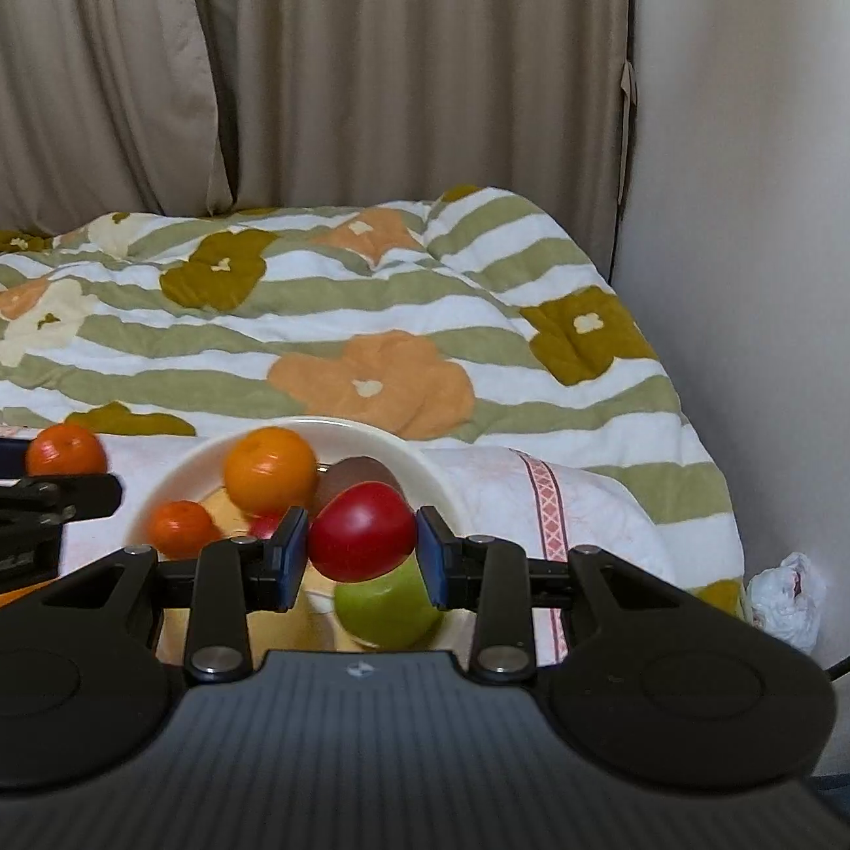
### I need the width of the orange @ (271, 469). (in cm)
around 5.8 centimeters

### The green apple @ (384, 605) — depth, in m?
around 0.206 meters

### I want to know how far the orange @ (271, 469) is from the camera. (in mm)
around 275 millimeters

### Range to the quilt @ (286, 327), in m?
around 0.788 meters

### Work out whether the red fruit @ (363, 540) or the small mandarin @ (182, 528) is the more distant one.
the small mandarin

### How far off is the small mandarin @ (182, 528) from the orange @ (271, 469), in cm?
around 6.2 centimeters

